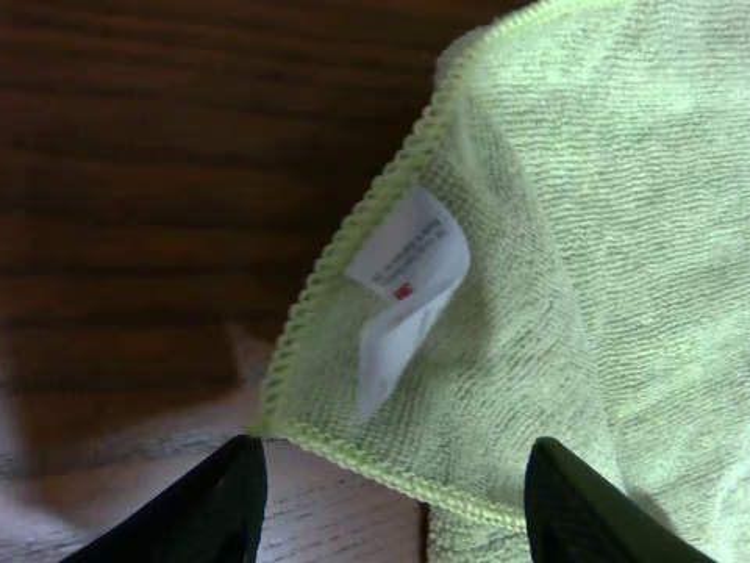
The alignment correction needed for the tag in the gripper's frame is 0.004 m to the right and 0.035 m up.
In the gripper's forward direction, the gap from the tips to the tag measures 0.013 m.
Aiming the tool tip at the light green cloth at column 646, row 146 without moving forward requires 0.075 m to the right and 0.043 m up.
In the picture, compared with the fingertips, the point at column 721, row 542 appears lower.
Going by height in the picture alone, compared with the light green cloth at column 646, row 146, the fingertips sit lower.
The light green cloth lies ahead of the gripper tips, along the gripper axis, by 0.080 m.
